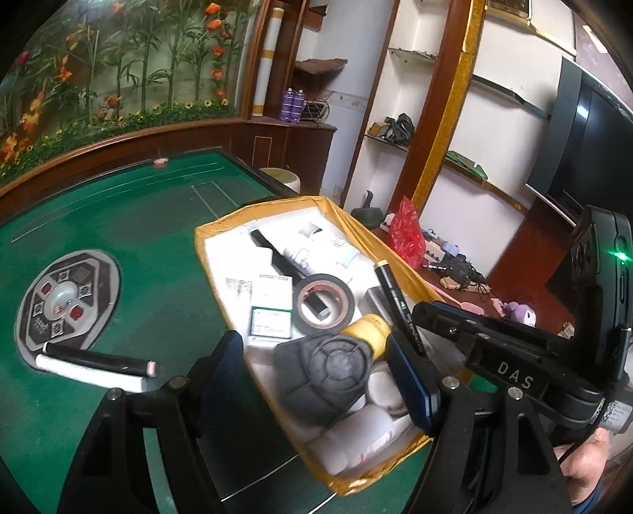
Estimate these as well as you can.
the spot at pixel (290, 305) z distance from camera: 205 millimeters
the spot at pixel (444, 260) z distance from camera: 1076 millimeters
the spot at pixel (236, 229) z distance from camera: 286 millimeters
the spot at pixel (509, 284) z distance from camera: 948 millimeters
